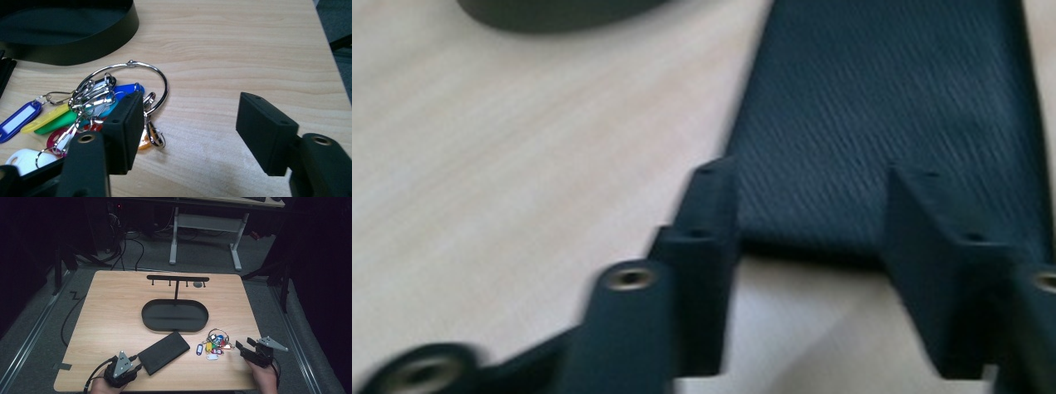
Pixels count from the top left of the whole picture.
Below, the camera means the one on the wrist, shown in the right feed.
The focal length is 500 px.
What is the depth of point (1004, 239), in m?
0.073
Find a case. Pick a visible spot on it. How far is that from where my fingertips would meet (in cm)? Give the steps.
Where the fingertips would meet: pixel (807, 205), depth ≈ 11.4 cm
Case: pixel (899, 69), depth ≈ 17.2 cm
Ahead = object depth - fingertip depth = 17.2 - 11.4 = 5.8 cm
Right of the fingertips ≈ 3.7 cm
Down from the fingertips ≈ -4.3 cm
Straight-line distance = √(ahead² + right² + down²) = √(5.8² + 3.7² + (-4.3)²) = 8.1 cm
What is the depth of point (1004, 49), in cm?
17.7
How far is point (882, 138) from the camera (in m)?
0.155
